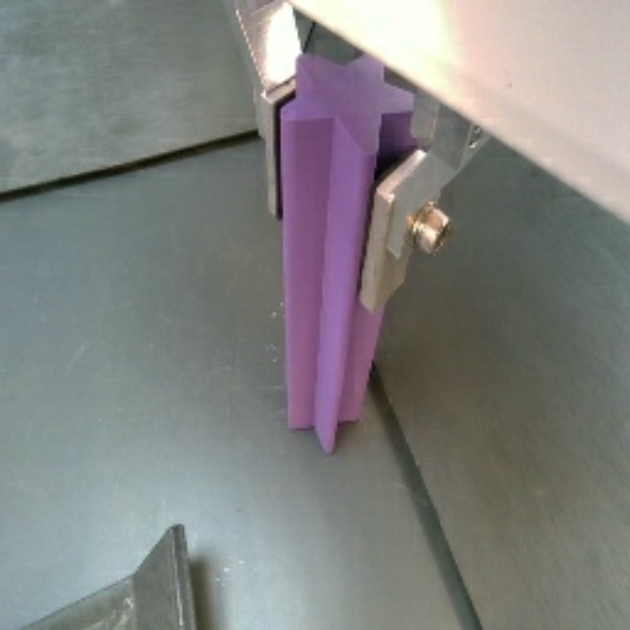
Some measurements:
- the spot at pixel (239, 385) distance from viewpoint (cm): 24.1
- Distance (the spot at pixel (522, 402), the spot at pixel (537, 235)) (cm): 6.3
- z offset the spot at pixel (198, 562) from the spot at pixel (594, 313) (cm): 2.5
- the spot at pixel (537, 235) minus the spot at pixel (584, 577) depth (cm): 3.5
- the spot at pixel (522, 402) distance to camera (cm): 18.0
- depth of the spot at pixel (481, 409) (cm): 19.1
